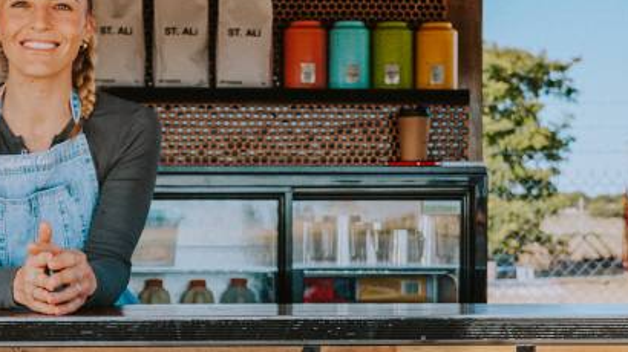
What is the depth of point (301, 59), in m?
5.281
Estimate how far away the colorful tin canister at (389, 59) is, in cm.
531.2
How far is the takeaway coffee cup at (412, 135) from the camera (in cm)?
523.8
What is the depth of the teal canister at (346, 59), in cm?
528.1
